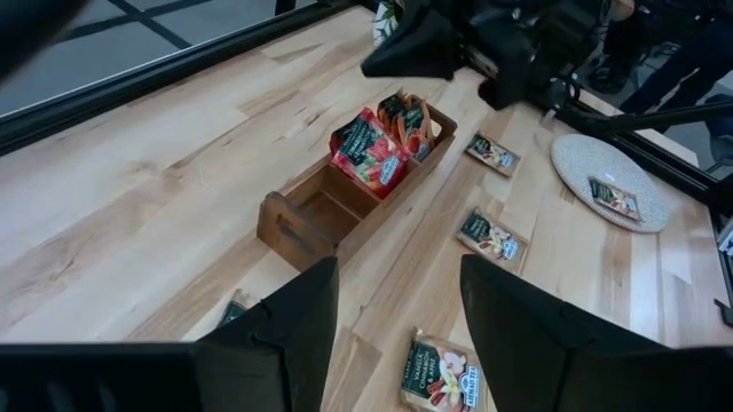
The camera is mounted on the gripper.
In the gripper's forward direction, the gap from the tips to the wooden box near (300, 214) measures 7 in.
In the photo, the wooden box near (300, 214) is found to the left of the gripper.
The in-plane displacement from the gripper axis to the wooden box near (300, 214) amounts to 3 in left and 2 in down.
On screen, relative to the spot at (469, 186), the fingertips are lower.
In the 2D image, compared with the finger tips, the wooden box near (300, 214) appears higher.
